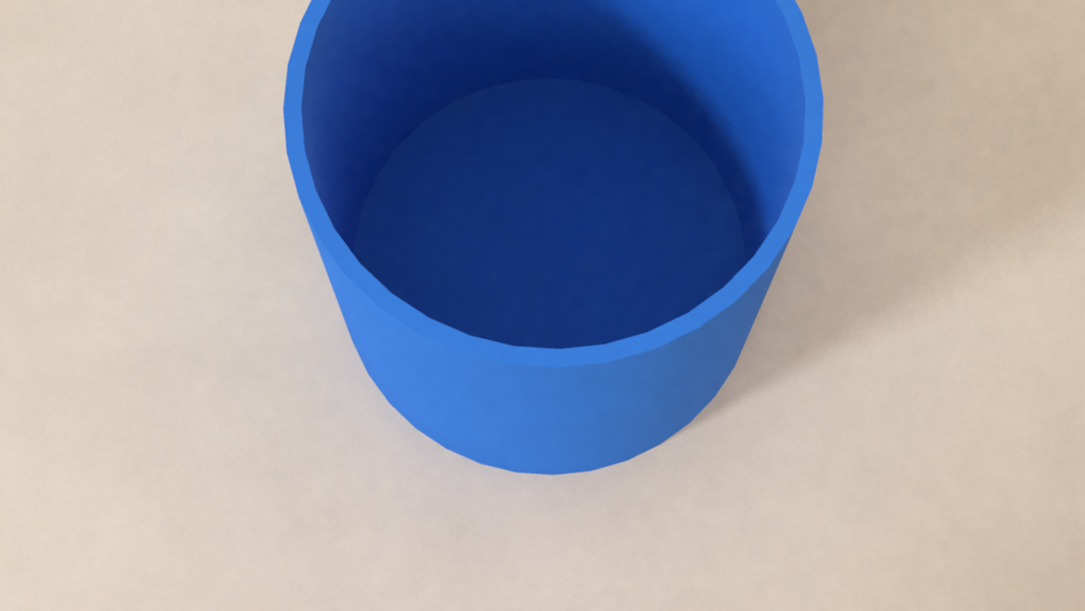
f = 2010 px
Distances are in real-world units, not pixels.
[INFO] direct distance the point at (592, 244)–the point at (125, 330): 4.0in
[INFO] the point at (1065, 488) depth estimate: 16.5in
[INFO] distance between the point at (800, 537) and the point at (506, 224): 3.6in
